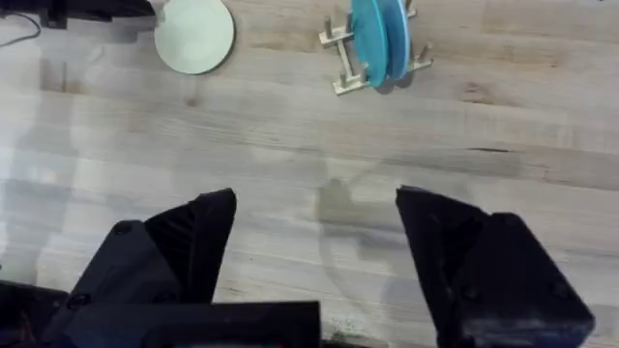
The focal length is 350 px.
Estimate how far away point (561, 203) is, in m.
0.443
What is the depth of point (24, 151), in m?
0.524
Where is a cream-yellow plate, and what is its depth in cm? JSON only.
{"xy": [194, 30], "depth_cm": 49.4}
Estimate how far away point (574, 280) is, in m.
0.440
